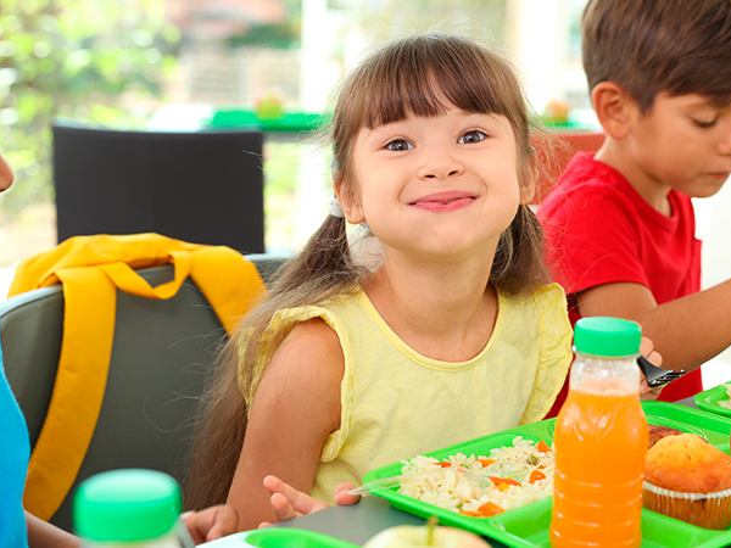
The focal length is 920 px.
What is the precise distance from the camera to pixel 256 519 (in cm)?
109

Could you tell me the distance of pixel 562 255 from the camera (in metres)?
1.45

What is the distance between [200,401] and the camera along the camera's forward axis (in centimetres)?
129

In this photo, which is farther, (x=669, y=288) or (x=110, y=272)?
(x=669, y=288)

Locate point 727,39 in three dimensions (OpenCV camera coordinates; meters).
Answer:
(0.57, -0.37, 1.46)

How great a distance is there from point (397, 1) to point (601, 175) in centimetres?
377

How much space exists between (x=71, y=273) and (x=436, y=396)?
49 centimetres

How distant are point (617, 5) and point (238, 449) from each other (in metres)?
0.99

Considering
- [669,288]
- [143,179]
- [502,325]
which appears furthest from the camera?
[143,179]

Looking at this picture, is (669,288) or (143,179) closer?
(669,288)

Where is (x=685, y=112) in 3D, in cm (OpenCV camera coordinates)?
(52, -26, 150)

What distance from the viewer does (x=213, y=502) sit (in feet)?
4.01

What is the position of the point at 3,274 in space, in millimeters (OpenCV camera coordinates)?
(-1885, 3, 4754)

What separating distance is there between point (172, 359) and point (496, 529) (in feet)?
2.16

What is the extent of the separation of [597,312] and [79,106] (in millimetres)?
4114

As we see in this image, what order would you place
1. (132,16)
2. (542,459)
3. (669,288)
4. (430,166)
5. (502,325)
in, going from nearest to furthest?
1. (542,459)
2. (430,166)
3. (502,325)
4. (669,288)
5. (132,16)

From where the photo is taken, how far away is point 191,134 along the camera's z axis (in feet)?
7.47

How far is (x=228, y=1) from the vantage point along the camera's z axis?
499 centimetres

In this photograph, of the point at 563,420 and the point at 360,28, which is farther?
the point at 360,28

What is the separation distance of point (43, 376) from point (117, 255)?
0.19 m

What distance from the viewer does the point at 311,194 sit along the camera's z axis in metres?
5.23

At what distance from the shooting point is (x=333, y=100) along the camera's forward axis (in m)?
1.24

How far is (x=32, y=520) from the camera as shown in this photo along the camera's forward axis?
37.6 inches
